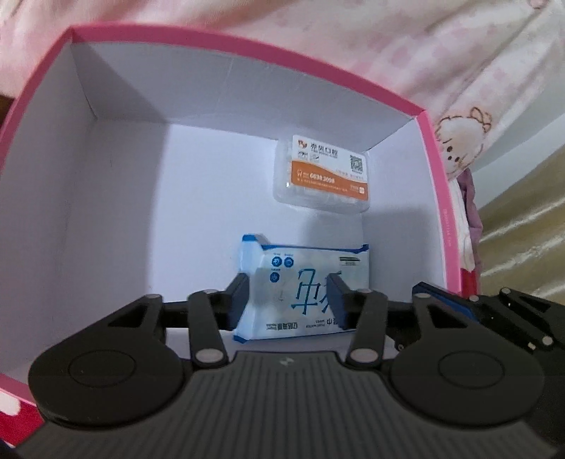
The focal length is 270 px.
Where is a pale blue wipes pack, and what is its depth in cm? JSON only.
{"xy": [293, 282], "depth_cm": 19.9}
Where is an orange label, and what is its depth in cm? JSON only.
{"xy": [321, 180], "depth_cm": 21.6}
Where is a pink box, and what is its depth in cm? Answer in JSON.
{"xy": [247, 60], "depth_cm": 14.3}
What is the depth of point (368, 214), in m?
0.26
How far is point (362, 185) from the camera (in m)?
0.23
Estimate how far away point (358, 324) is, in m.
0.08
